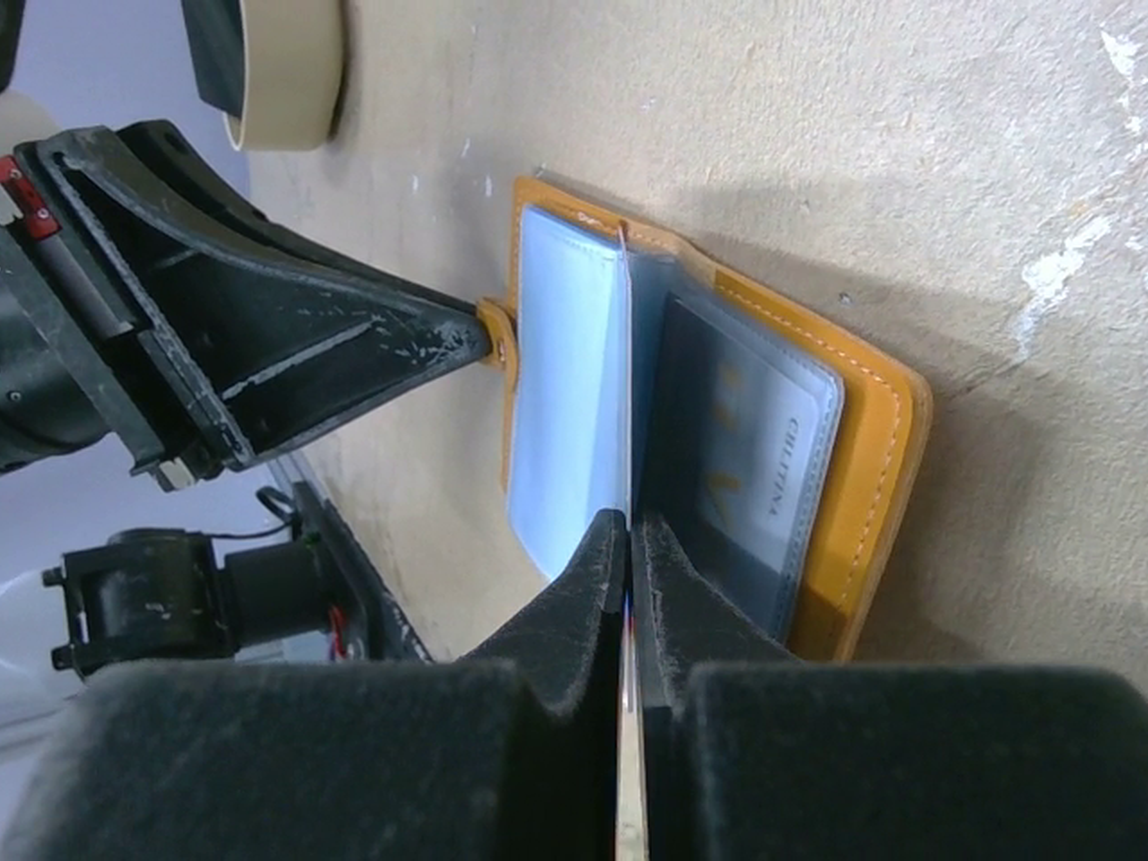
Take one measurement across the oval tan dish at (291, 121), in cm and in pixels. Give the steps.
Actual size ~ 4.2 cm
Edges: (244, 75), (341, 75)
Size in the image = 341 - 244 = 97 px
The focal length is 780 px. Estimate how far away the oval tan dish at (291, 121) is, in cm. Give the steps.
Distance = focal length * actual size / size in the image = 780 * 4.2 / 97 = 33.8 cm
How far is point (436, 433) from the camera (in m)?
0.33
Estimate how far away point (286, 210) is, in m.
0.52
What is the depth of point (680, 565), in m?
0.11
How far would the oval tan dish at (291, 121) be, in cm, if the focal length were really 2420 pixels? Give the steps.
Distance = focal length * actual size / size in the image = 2420 * 4.2 / 97 = 104.8 cm
